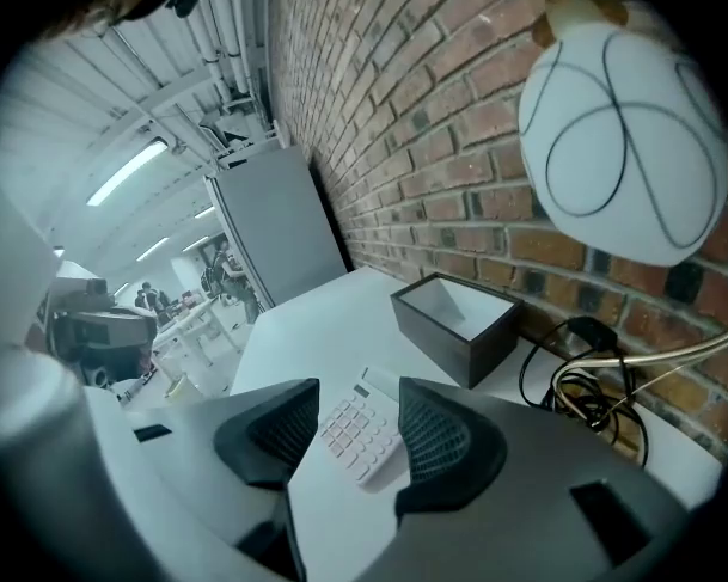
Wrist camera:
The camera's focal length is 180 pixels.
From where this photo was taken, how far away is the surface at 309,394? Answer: 83mm.
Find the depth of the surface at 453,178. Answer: 265mm.
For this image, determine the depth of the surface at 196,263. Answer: 2743mm.
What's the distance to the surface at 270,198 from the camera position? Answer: 838mm.
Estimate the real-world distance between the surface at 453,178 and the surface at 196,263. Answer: 4218mm.
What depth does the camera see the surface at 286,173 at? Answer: 830mm.
